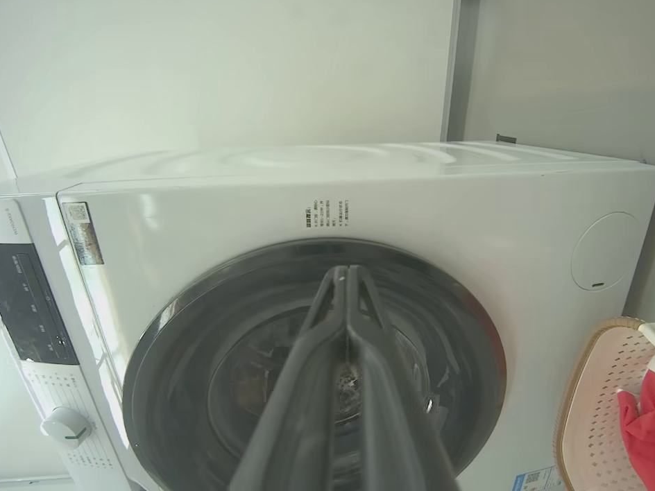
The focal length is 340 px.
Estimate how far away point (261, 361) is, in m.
0.478
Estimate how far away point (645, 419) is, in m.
0.399
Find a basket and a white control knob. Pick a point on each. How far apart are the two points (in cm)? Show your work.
Basket: pixel (653, 337), depth: about 34.6 cm
White control knob: pixel (64, 426), depth: about 44.4 cm
Gap in the image plane: about 71.0 cm
Depth gap = 44.4 - 34.6 = 9.8 cm
Straight-line distance = sqrt(gap in the image plane^2 + depth gap^2) = sqrt(71.0^2 + 9.8^2) = 71.7 cm
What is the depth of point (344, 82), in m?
0.873
